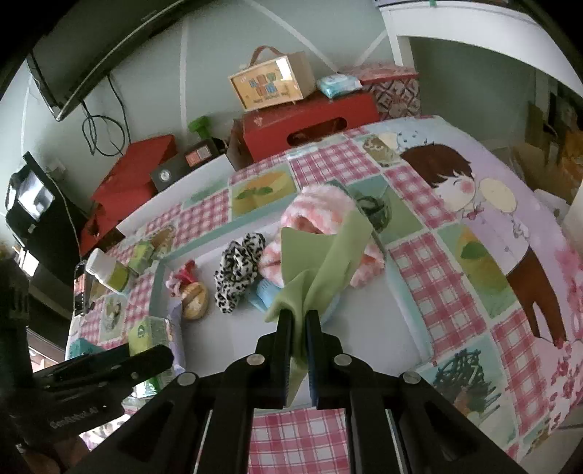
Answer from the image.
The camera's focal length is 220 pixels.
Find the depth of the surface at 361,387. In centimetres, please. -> 6.2 centimetres
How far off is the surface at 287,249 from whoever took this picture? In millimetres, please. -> 162 millimetres
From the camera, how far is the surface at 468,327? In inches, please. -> 5.7 inches
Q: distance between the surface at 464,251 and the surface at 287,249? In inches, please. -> 7.2 inches
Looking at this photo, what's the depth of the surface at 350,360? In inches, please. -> 3.1 inches
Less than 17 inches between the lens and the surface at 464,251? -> Yes
